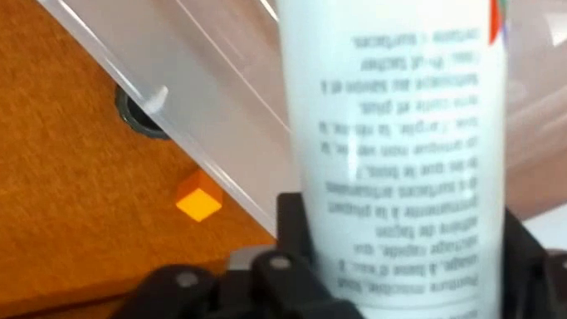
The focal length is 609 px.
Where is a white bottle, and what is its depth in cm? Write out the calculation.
Position in the image: (394, 108)
Opposite edges: (289, 120), (505, 125)
Size in the image = √((505 - 289)² + (125 - 120)²) = 216 px
Physical size ≈ 4.7 cm
Depth = focal length · physical size / size in the image = 609 · 4.7 / 216 = 13.3 cm
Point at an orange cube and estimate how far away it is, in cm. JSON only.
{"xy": [199, 195], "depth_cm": 49.6}
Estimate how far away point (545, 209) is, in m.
0.44
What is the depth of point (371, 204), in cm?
12.9
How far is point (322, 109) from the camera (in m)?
0.13
